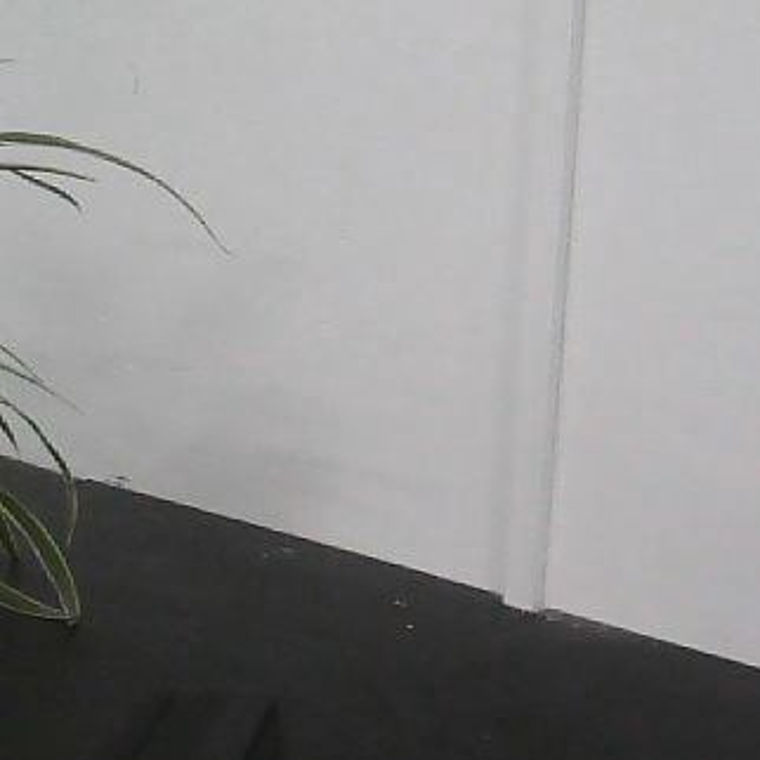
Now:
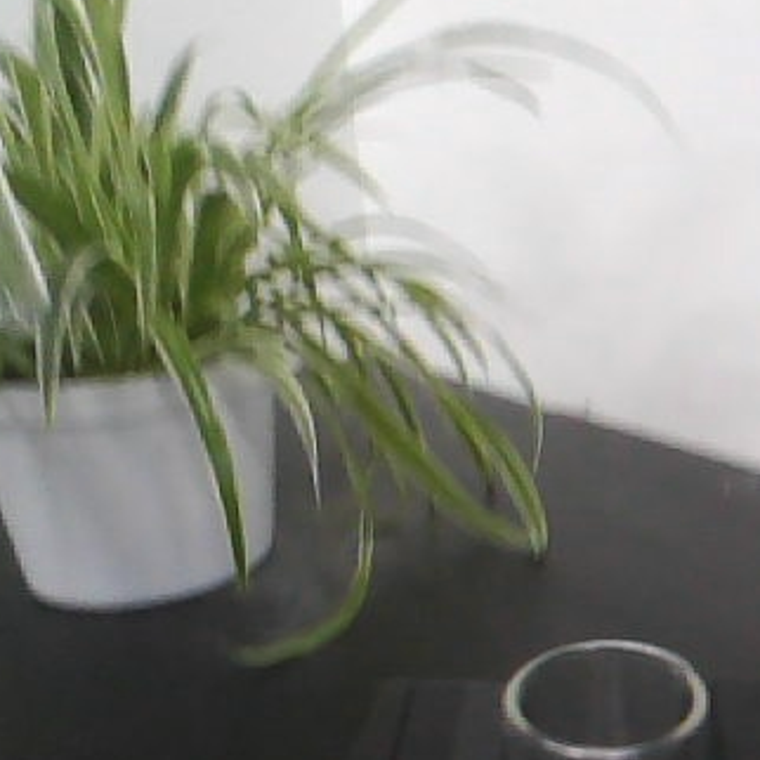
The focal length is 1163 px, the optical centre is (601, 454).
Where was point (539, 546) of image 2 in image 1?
[72, 614]
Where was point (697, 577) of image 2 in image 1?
[232, 637]
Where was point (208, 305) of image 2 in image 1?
out of view
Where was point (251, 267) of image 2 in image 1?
out of view
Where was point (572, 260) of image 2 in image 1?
[108, 338]
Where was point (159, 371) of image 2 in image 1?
out of view
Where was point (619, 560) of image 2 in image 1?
[155, 626]
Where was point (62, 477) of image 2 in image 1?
out of view
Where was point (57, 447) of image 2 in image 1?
out of view
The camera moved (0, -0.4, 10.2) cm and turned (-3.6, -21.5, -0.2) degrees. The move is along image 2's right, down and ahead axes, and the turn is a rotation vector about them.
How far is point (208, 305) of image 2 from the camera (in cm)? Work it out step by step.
Same point in image 1: out of view, so can't triangulate
Depth by eye ~ 61.8 cm
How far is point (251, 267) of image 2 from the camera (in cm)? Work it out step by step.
Same point in image 1: out of view, so can't triangulate
Depth by eye ~ 64.0 cm
